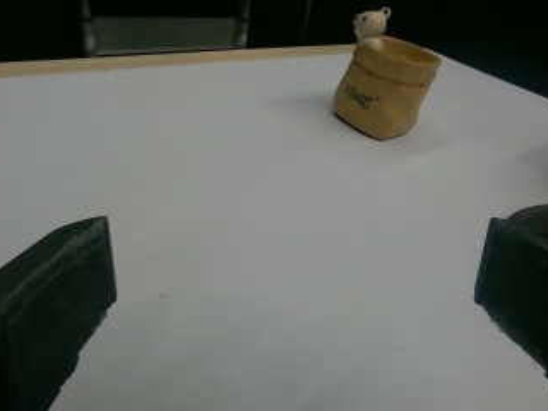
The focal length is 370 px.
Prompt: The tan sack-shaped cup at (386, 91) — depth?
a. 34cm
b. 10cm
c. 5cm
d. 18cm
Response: a

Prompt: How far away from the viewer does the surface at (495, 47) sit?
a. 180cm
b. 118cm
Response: b

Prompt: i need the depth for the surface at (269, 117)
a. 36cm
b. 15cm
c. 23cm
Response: a

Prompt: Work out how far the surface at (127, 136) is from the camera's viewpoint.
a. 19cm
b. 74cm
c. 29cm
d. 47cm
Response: c

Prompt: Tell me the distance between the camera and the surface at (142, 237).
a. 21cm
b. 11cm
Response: a

